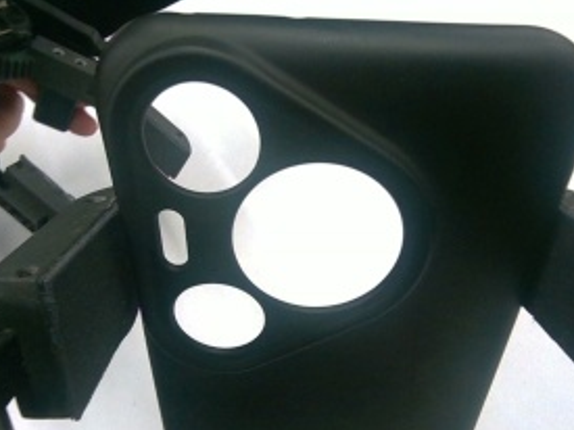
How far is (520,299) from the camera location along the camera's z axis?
0.089 m

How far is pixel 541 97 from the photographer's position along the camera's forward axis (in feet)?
0.239

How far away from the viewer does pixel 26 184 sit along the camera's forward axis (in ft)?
0.549

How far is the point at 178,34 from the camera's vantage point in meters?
0.071

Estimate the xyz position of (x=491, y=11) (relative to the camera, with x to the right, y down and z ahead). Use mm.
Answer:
(164, -164, 361)

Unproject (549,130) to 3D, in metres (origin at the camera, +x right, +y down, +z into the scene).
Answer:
(0.044, -0.014, 0.075)

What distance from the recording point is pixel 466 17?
362mm

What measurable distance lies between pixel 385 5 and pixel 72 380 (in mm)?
404

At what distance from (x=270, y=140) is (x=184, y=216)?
0.069 ft

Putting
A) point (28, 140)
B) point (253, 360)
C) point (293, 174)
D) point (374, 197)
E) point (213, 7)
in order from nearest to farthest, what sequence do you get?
point (253, 360), point (374, 197), point (293, 174), point (28, 140), point (213, 7)

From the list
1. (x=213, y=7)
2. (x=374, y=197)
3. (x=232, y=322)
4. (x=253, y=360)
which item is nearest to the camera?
(x=253, y=360)

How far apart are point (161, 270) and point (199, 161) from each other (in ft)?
0.815

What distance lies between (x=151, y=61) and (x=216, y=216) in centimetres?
2.8

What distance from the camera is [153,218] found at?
83 mm

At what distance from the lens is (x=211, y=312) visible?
25.4 centimetres

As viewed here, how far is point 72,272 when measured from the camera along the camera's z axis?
70mm

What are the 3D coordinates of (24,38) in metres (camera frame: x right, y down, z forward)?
(-0.117, -0.078, 0.202)

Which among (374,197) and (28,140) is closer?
(374,197)

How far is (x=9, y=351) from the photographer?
66 millimetres

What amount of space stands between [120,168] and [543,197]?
7.5cm

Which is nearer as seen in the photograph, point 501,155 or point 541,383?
point 501,155

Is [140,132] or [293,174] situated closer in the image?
[140,132]
